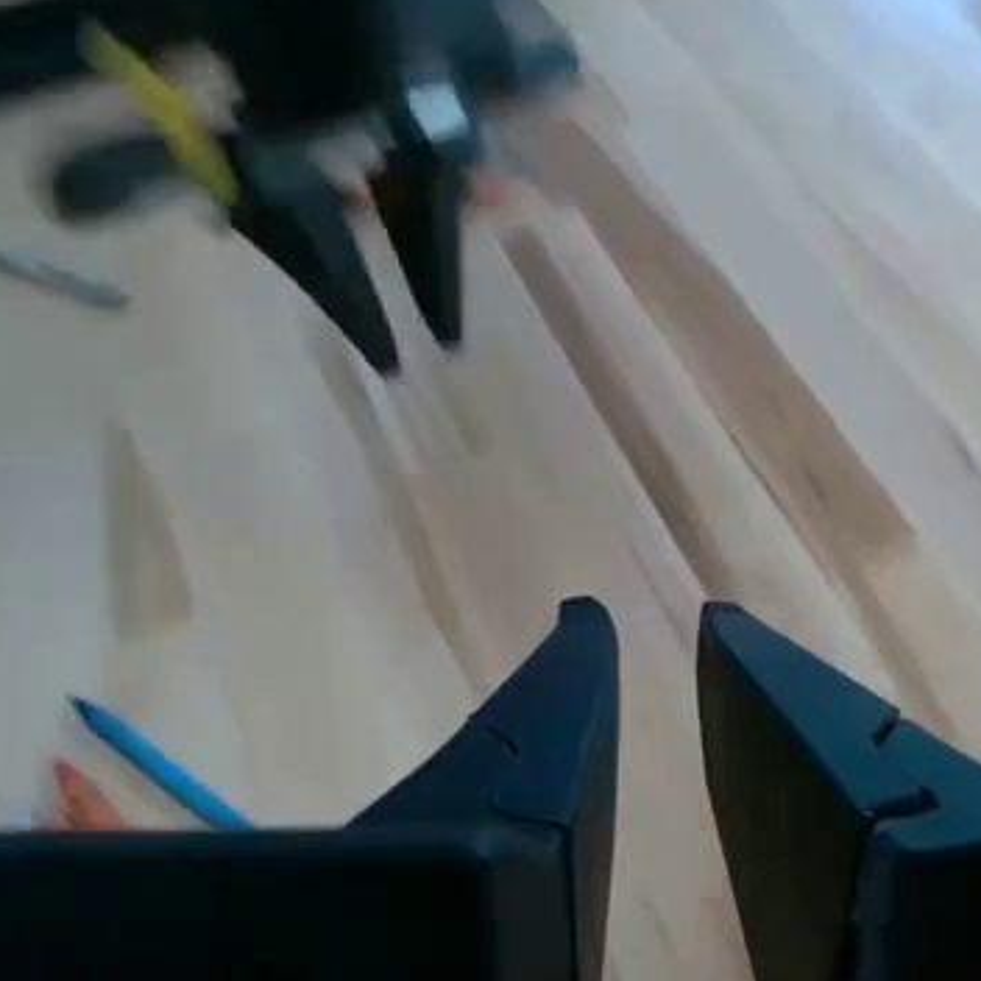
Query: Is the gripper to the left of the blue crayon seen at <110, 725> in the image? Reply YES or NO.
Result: NO
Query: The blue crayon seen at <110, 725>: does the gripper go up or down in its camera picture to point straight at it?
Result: down
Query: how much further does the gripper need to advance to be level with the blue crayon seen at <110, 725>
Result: 17.8 cm
